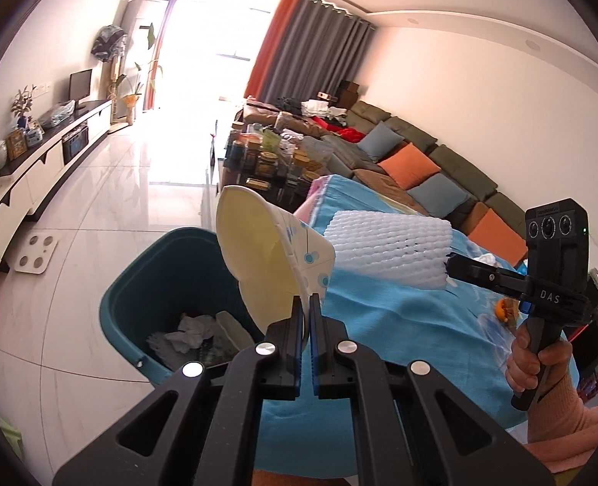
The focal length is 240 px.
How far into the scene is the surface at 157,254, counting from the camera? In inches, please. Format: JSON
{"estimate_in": 10.5}
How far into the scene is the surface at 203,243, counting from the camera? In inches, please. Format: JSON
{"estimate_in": 11.5}
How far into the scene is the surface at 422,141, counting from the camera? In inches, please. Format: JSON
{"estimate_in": 73.0}
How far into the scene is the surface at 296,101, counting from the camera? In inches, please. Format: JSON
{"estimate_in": 103.3}
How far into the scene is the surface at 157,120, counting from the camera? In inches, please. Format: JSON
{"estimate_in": 89.1}
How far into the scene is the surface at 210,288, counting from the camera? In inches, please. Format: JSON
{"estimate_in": 12.8}
